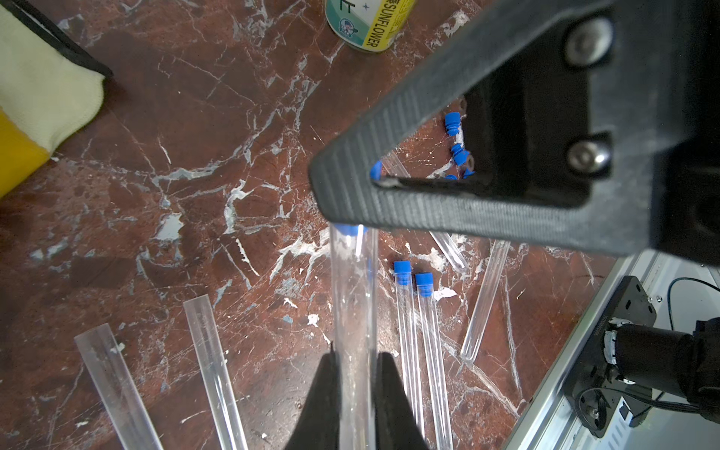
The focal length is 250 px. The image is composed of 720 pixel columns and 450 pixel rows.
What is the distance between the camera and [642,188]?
5.3cm

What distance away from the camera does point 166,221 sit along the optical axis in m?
0.183

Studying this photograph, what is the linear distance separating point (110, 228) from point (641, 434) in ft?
2.003

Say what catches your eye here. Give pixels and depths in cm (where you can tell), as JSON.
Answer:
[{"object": "labelled can", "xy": [366, 22], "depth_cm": 23.1}, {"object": "clear test tube", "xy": [354, 303]}]

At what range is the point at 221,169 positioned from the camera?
0.658ft

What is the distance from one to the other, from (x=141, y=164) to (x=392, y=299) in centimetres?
22.3

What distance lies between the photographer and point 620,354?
0.974ft

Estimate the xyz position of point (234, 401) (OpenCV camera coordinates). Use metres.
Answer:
(-0.089, 0.119, 0.182)

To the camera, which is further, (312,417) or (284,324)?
(284,324)

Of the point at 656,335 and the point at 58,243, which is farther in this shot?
the point at 656,335

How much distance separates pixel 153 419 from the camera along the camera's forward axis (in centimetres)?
16.5

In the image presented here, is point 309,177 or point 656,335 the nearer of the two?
point 309,177

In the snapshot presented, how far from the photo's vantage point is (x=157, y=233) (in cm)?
18.0

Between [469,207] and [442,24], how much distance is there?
1.116ft

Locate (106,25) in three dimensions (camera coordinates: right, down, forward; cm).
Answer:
(-18.7, -13.8, 18.7)

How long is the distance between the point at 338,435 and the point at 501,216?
72 millimetres

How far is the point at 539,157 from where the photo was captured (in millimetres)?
66

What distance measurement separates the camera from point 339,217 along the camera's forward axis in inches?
2.55
